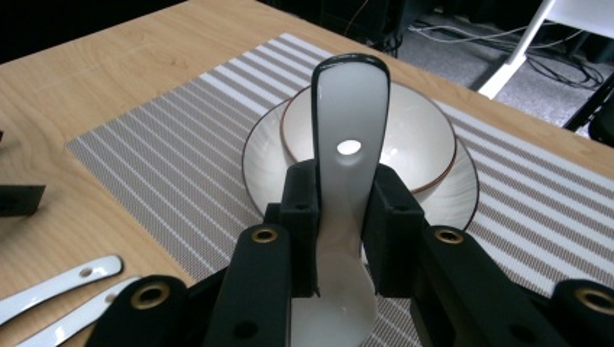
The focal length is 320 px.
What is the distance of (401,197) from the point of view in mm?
81

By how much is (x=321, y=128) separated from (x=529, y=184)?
0.901ft

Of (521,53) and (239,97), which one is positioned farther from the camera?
(521,53)

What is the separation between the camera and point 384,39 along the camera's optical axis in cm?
161.7

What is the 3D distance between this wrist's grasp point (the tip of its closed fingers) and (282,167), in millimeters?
159

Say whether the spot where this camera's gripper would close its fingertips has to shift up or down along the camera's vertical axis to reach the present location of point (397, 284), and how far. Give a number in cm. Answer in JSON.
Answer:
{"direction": "down", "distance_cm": 2.2}

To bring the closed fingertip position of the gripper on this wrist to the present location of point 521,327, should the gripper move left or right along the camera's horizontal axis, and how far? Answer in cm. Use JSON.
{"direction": "right", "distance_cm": 2.4}

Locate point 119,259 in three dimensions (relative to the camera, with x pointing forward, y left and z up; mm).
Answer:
(215, 129, -60)

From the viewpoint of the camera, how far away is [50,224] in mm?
235

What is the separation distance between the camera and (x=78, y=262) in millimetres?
217

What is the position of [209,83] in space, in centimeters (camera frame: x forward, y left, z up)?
(35.8, 11.1, 10.3)

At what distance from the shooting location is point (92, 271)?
0.21 metres

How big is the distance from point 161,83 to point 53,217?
0.596ft

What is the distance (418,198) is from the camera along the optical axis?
0.606 feet

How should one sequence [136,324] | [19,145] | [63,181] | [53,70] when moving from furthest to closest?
[53,70] > [19,145] > [63,181] > [136,324]

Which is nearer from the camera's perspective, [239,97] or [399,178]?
[399,178]

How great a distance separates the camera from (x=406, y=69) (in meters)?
0.39

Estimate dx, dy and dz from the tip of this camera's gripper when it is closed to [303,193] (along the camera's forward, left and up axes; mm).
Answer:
(-30, 10, 1)

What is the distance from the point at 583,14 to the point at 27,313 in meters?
1.83

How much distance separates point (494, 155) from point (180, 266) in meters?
0.29

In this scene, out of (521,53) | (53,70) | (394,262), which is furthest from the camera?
(521,53)

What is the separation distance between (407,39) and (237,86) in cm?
163.0

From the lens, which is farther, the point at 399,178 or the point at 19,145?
the point at 19,145

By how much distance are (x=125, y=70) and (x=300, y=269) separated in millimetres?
390

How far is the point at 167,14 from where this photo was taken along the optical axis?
0.47 metres

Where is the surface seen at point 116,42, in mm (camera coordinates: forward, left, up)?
(411, 250, 172)

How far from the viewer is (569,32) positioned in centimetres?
157.1
